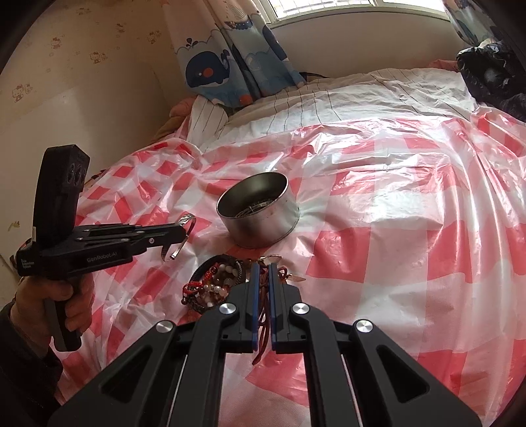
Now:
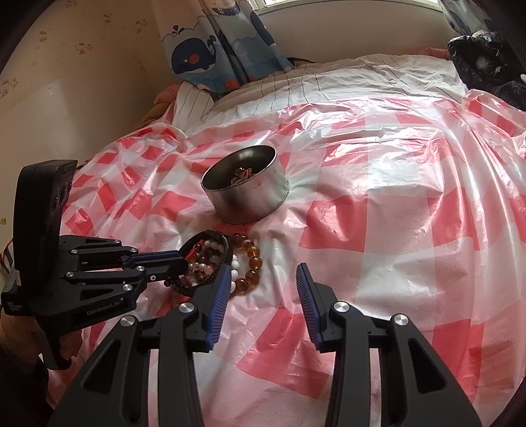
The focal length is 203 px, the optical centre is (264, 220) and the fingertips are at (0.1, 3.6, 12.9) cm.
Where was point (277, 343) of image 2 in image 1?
[282, 360]
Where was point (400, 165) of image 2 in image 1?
[404, 195]
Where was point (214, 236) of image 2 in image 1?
[228, 260]
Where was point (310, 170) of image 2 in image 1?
[320, 198]
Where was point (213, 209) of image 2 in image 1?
[227, 232]
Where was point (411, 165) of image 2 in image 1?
[415, 196]
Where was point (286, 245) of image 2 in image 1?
[294, 273]
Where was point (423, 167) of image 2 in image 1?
[426, 198]
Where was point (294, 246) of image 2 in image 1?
[301, 274]
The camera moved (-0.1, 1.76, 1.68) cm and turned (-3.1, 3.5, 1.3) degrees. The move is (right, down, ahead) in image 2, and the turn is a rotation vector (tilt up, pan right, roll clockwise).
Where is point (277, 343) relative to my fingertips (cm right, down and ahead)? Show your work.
Same point in image 1: (282, 360)
Lens distortion: too large to triangulate
Depth: about 11.4 cm
Right of the camera: about 0.9 cm
Down from the camera: about 8.0 cm
From the fingertips = (right, down, depth) - fingertips = (0.9, 8.0, 11.4) - (0.1, 3.6, 12.9) = (0.8, 4.4, -1.5) cm
Between the fingers? no
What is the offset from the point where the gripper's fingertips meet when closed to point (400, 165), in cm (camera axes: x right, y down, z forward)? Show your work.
Same point in image 1: (404, 195)
Lens distortion: too large to triangulate
Depth: about 17.0 cm
Right of the camera: about 14.1 cm
Down from the camera: about -5.7 cm
From the fingertips = (right, down, depth) - fingertips = (14.1, -5.7, 17.0) - (0.1, 3.6, 12.9) = (14.0, -9.3, 4.1) cm
Between the fingers? no
